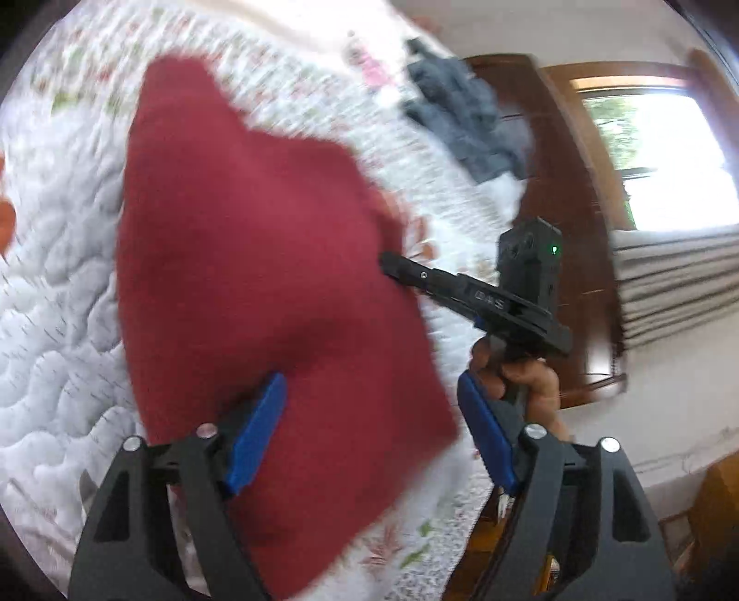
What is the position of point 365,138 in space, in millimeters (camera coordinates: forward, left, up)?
(289, 8, 193)

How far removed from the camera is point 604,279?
88.7cm

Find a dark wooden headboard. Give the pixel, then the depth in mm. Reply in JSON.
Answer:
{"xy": [568, 194], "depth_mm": 919}

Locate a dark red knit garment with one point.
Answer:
[259,259]

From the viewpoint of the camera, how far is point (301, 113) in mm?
216

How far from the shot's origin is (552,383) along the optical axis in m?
0.200

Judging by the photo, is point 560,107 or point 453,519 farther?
point 560,107

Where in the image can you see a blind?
[677, 281]

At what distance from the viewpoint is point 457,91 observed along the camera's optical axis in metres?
0.594

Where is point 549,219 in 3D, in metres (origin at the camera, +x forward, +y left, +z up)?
(0.942, -0.716, 0.341)

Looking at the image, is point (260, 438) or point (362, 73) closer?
point (260, 438)

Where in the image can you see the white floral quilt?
[56,287]

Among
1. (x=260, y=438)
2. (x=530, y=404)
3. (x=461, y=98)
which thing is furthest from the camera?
(x=461, y=98)

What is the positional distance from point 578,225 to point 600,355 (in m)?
0.556

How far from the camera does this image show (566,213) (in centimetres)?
92.5

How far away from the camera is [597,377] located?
2.959 feet

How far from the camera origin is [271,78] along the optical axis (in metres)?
0.194

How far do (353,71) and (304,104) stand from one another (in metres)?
0.169

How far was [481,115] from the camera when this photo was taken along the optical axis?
2.208ft

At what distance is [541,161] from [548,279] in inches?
43.51

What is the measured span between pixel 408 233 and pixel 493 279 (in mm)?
423
